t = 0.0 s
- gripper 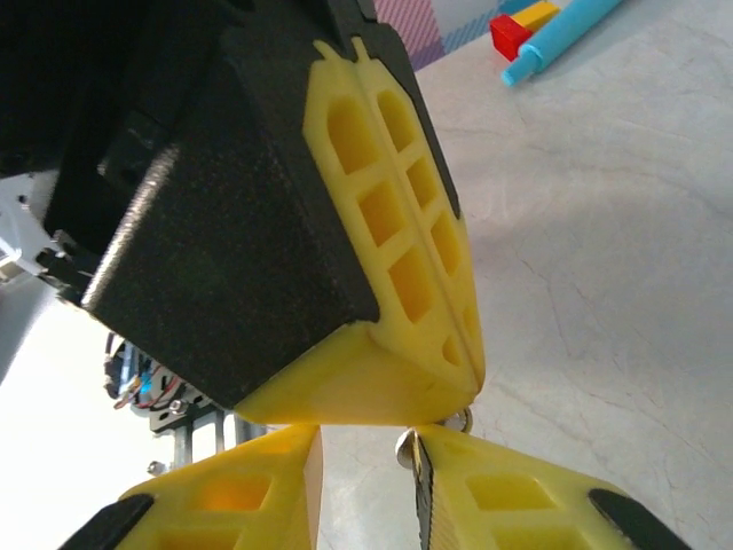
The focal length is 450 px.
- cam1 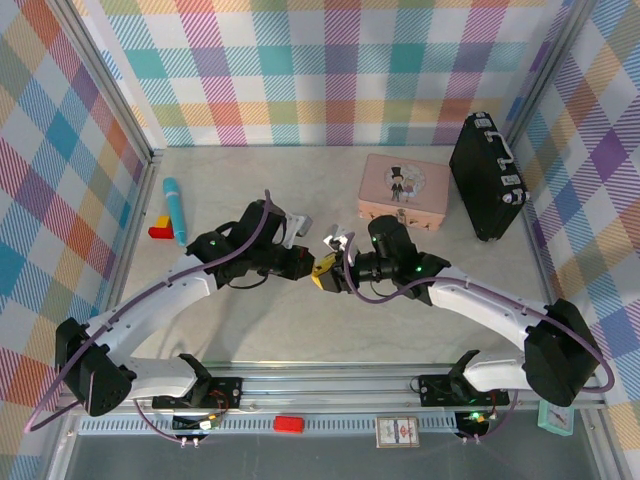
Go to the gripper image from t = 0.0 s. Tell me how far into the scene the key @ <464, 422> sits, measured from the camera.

roughly 90 millimeters

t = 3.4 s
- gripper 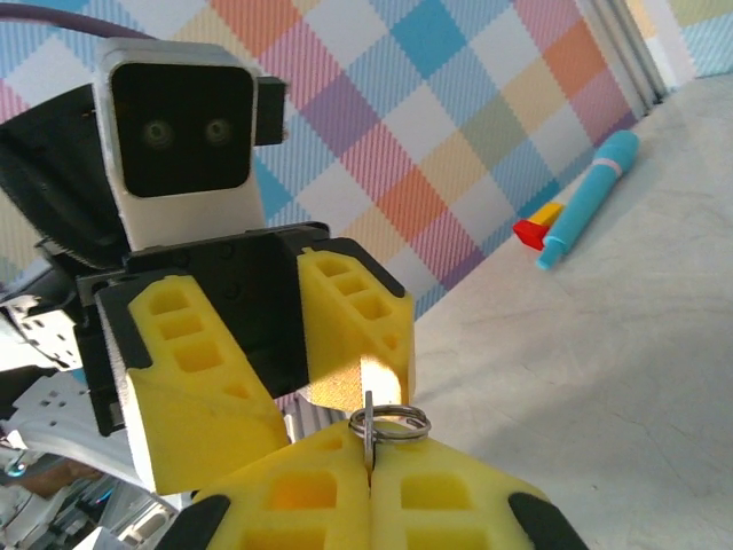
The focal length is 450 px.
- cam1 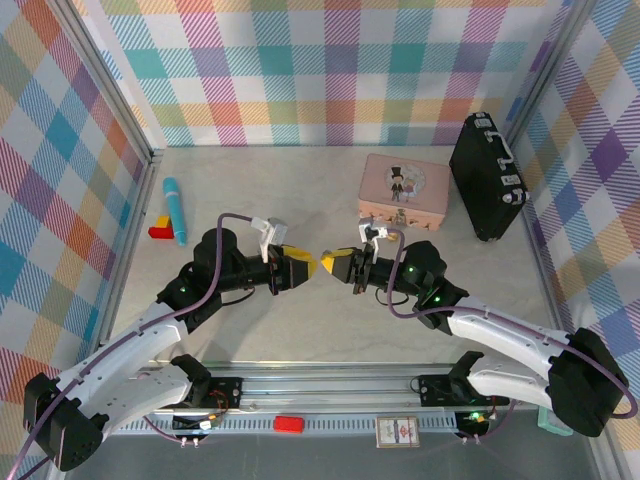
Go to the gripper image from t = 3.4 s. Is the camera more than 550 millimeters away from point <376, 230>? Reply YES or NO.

YES

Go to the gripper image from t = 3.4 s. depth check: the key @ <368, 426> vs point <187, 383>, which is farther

point <187, 383>

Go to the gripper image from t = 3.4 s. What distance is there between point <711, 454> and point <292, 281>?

roughly 309 millimeters

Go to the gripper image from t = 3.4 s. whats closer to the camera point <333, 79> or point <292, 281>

point <292, 281>

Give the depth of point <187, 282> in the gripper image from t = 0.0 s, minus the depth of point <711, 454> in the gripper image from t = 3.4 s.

-229 millimeters

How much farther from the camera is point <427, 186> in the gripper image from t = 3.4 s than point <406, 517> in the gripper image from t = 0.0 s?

446 millimeters

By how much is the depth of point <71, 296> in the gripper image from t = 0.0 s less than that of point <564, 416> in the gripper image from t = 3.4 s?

61 millimeters

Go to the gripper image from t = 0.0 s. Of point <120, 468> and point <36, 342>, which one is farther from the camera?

point <36, 342>

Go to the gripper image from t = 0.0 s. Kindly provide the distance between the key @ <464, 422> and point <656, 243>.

roughly 283 millimeters

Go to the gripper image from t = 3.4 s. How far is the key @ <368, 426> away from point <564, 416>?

roughly 367 millimeters

